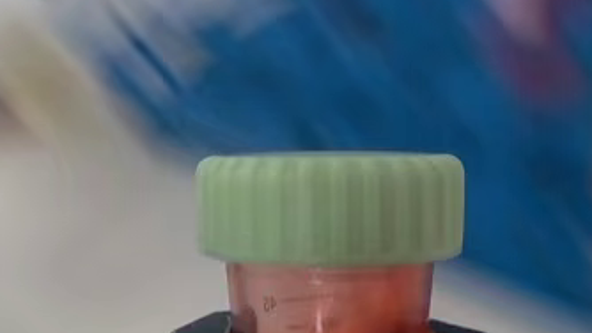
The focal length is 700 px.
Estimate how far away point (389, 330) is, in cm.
8.2
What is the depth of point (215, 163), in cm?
8.2
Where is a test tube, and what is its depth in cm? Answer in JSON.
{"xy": [330, 241], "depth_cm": 7.5}
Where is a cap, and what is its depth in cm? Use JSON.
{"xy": [270, 208], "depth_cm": 7.7}
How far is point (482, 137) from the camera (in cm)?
20.3
